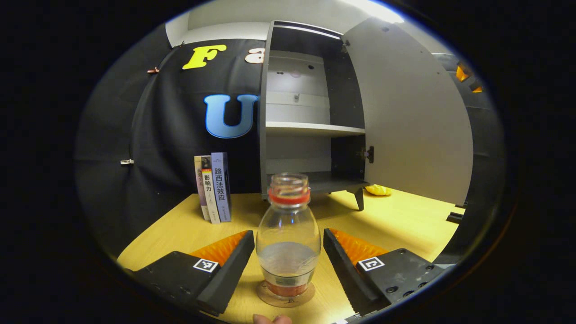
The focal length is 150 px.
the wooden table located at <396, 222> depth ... 34 cm.
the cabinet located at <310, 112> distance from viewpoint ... 67 cm.
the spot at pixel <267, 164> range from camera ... 63 cm.
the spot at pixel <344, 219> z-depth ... 42 cm.
